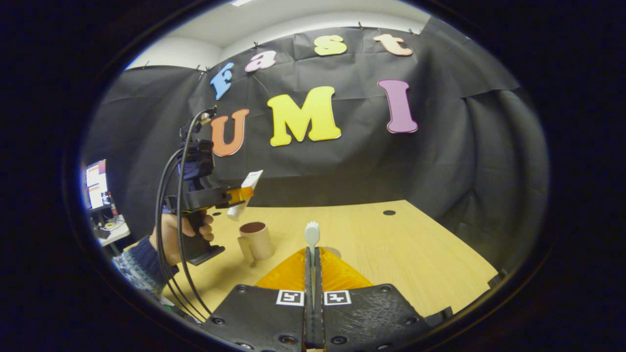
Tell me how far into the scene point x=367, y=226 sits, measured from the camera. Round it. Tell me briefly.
Close to 48 cm.
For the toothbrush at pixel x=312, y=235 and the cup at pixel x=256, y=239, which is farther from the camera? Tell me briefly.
the cup
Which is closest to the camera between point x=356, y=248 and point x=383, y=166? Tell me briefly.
Point x=356, y=248 is nearer the lens.
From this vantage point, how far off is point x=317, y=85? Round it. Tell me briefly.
I'd say 68 cm.
